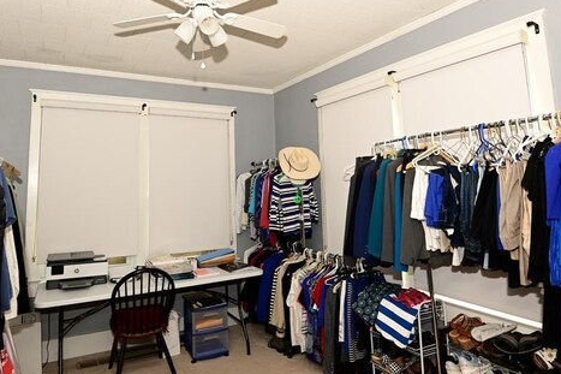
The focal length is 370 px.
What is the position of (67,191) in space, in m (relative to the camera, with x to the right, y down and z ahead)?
(-1.98, 0.05, 3.45)

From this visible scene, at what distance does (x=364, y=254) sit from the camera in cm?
255

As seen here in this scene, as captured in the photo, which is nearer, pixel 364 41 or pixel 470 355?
pixel 470 355

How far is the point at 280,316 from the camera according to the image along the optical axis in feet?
10.8

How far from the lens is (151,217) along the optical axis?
3798 millimetres

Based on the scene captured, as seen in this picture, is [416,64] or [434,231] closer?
[434,231]

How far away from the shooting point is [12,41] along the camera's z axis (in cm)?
295

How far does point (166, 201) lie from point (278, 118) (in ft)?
5.39

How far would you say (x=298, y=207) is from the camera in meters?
3.60

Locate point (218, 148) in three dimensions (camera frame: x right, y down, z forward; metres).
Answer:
(-0.70, -0.43, 4.21)

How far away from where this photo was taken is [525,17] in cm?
220

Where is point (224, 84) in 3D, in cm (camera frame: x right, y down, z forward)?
(-64, -115, 427)

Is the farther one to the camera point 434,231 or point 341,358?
point 341,358

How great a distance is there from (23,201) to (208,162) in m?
1.76

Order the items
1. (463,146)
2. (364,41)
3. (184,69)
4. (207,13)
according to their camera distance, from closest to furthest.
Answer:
1. (207,13)
2. (463,146)
3. (364,41)
4. (184,69)

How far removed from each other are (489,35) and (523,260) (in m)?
1.41

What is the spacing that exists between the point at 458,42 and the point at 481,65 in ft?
0.79

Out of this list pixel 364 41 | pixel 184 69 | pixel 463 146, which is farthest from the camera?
pixel 184 69

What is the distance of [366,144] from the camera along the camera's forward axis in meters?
3.20

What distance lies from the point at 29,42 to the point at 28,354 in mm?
2483

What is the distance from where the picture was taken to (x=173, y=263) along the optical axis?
3.57 metres

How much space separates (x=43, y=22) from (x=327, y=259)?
2.78 m

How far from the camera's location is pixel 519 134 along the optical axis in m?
2.17
